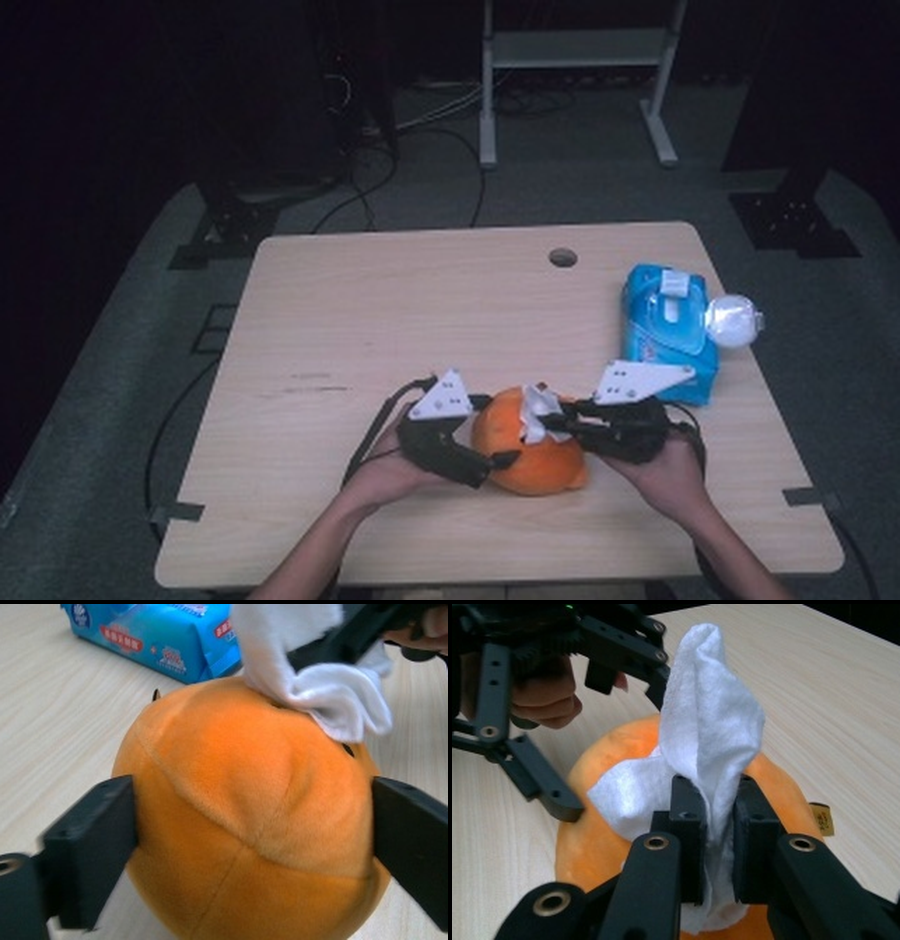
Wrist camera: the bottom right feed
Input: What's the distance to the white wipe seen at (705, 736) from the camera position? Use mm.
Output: 81 millimeters.
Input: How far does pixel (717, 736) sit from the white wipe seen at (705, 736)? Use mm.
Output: 3 millimeters.
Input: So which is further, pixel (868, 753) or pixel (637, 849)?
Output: Pixel (868, 753).
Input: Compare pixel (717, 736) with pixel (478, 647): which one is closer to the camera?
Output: Pixel (717, 736).
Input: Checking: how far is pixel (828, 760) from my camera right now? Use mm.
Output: 277 millimeters.
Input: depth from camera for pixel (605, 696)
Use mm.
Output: 353 millimeters.
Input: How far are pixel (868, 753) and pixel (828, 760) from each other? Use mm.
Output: 42 millimeters.
